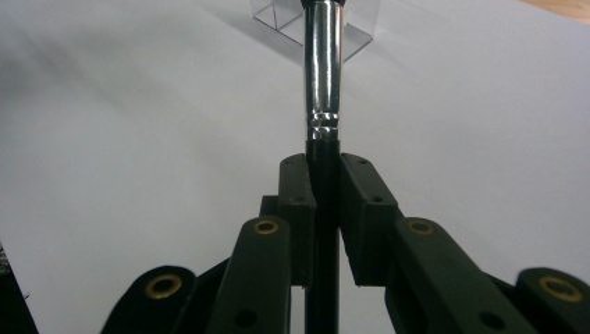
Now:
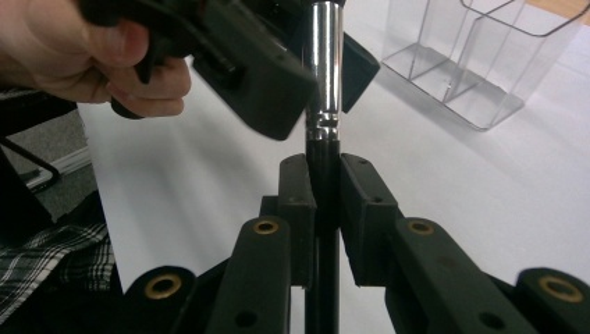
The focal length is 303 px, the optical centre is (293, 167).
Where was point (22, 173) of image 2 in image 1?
out of view
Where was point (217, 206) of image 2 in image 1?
[100, 168]
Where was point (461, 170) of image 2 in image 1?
hidden
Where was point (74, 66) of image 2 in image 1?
out of view
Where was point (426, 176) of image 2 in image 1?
[289, 110]
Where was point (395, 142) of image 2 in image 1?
[264, 86]
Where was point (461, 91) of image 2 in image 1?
hidden
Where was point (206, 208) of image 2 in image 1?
[89, 171]
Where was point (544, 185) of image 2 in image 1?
[383, 103]
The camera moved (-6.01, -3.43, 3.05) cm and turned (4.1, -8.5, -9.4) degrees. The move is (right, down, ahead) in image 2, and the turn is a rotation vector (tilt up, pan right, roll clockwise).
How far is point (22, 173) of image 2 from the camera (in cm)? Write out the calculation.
Same point in image 1: out of view, so can't triangulate
Depth ≈ 122.7 cm
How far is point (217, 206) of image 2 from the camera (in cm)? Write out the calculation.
Same point in image 1: (100, 168)
Lens distortion: small
Without the rotation = (100, 168) rotated by (-4.1, 8.5, 9.4) degrees = (159, 163)
Parallax in x = 159 - 217 = -58 px
Pixels from centre = 159 - 293 = -134 px
Depth = (focal length · move right - pixels from centre · move ahead) / parallax = (303 · (-6.01) - (-134) · 3.05) / (-58) = (-1821.03 - (-408.7)) / (-58) = -1412.33 / (-58) = 24.4 cm
